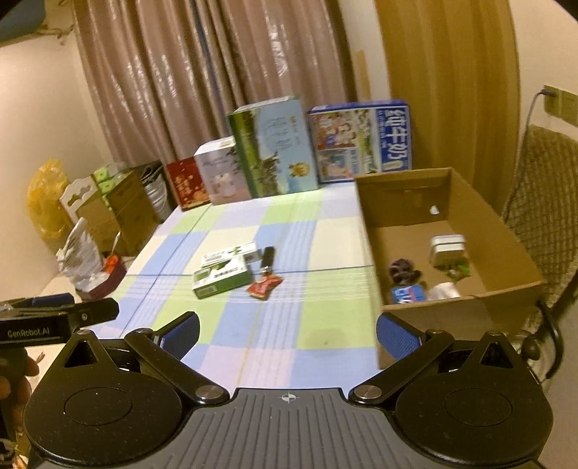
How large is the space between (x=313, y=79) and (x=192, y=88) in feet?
2.42

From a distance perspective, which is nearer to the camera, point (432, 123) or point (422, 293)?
point (422, 293)

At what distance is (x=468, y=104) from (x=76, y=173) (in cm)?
231.1

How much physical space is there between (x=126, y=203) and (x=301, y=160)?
107.8 centimetres

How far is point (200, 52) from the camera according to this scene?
1232mm

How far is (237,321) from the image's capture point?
452 mm

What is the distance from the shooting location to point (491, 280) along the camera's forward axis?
0.35m

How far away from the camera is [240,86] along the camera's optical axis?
1389 millimetres

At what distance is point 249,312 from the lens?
463 millimetres

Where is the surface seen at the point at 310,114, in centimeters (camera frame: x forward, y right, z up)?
(67.2, 6.3, 36.9)

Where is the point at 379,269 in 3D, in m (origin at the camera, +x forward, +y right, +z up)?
(0.473, 0.167, -0.035)

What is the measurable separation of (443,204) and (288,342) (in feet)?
1.40

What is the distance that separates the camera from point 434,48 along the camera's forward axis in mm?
542

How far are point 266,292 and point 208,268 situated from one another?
0.446 ft

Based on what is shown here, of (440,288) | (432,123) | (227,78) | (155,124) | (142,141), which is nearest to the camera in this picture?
(440,288)

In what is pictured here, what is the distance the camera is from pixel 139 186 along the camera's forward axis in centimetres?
143.5

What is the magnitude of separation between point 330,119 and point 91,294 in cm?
120.6

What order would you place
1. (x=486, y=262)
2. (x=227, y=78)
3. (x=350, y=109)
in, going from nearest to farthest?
(x=486, y=262) < (x=350, y=109) < (x=227, y=78)

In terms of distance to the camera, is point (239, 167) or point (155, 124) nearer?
point (239, 167)

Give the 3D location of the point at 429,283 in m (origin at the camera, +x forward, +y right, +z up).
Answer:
(0.420, 0.245, -0.057)

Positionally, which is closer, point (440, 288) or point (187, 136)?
point (440, 288)

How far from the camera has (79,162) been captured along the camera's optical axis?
1524 millimetres

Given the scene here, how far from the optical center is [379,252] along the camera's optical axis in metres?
0.51
